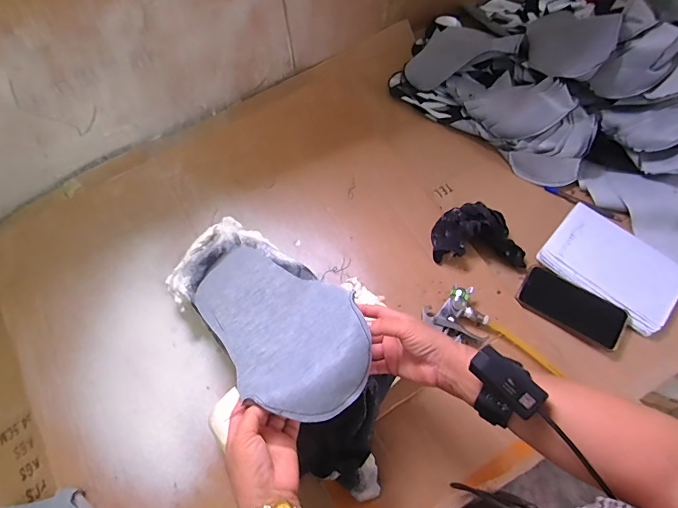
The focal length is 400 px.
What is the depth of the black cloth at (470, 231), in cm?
68.0
